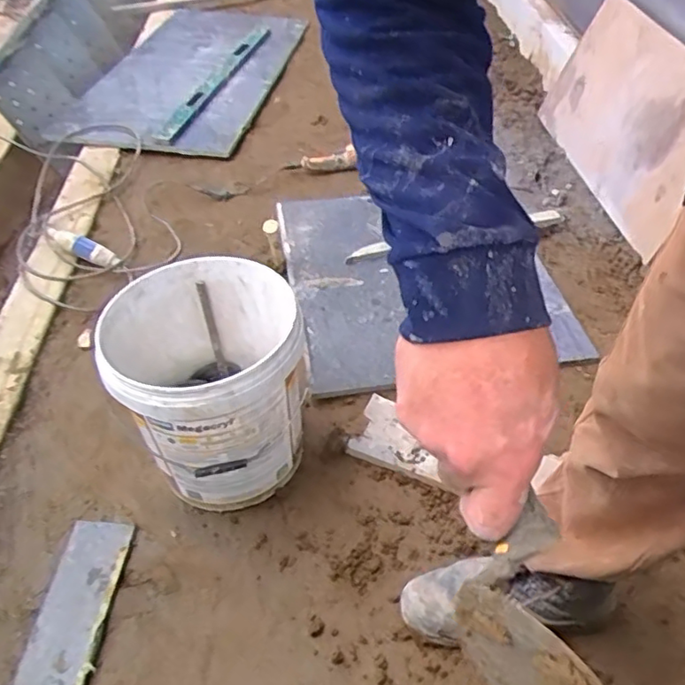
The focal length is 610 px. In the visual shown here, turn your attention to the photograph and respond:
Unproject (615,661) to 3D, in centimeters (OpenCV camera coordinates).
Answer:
(38.9, 45.4, 87.3)

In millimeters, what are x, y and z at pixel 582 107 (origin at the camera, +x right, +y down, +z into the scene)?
(654, -640, 1669)

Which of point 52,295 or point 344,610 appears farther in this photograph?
point 52,295

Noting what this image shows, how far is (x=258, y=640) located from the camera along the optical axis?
88.4 cm

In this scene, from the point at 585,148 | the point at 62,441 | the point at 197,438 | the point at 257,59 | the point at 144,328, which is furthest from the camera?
the point at 257,59

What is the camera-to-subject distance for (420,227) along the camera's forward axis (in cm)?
30.4

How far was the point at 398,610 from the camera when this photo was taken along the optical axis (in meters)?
0.904

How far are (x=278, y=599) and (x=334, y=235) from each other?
83.9 cm

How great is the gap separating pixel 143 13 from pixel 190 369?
185.2 cm

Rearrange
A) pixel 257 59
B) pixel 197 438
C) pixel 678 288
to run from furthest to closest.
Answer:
1. pixel 257 59
2. pixel 197 438
3. pixel 678 288

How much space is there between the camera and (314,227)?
1.471m

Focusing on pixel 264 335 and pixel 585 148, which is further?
pixel 585 148

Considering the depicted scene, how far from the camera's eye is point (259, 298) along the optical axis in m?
1.004

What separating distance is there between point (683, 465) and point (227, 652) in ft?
2.155

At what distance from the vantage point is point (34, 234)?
1472 millimetres

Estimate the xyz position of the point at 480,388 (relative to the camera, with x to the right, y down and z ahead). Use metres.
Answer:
(0.066, 0.022, 0.296)

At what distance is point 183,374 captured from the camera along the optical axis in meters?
1.080

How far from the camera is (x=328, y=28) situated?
0.337 metres

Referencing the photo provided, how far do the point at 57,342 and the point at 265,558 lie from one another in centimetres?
68.7

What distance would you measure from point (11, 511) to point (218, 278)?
20.62 inches

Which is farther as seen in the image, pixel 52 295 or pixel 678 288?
pixel 52 295

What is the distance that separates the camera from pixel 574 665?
0.855 ft

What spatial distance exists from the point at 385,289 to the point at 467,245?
3.378 ft
